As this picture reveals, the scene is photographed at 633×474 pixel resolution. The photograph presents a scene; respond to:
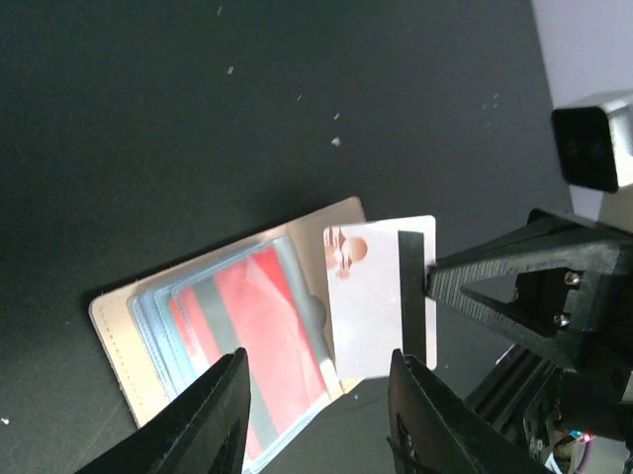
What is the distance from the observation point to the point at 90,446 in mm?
144

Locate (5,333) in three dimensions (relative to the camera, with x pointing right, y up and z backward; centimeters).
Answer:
(-10.7, -3.2, -13.1)

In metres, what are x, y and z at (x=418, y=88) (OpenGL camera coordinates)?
(0.086, 0.129, -0.326)

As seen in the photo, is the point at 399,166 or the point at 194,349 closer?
the point at 194,349

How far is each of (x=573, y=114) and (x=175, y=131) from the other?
0.611 ft

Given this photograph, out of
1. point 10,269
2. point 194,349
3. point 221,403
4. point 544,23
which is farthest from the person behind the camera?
point 544,23

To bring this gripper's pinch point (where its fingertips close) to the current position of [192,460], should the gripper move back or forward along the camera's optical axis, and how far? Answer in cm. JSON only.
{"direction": "back", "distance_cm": 3.9}

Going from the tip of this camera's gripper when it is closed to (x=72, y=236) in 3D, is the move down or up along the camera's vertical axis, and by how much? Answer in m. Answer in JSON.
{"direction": "up", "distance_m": 0.035}

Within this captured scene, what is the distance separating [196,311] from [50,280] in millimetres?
54

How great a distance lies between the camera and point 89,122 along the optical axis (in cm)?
15.6

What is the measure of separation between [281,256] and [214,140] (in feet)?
0.221

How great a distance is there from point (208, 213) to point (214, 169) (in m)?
0.023

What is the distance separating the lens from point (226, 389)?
2.87 inches

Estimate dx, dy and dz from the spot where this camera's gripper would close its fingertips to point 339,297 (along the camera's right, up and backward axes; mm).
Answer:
(10, 6, -90)

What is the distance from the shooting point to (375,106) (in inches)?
11.16

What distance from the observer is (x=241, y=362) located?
87 millimetres

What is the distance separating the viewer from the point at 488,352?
35.8cm

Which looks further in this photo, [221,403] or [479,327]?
[479,327]

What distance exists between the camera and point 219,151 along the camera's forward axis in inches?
7.62

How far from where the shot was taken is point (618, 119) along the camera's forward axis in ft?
0.529

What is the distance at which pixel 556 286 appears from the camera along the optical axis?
0.598 ft

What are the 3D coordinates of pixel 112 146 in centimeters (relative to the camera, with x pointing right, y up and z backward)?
(-8.6, 3.9, -16.1)

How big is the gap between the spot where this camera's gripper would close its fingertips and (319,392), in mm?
124

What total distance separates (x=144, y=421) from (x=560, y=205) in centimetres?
58.7

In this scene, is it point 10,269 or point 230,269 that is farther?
point 230,269

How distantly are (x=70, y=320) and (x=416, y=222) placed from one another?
15.0cm

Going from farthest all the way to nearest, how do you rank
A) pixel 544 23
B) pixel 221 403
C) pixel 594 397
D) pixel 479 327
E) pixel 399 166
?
pixel 544 23
pixel 594 397
pixel 479 327
pixel 399 166
pixel 221 403
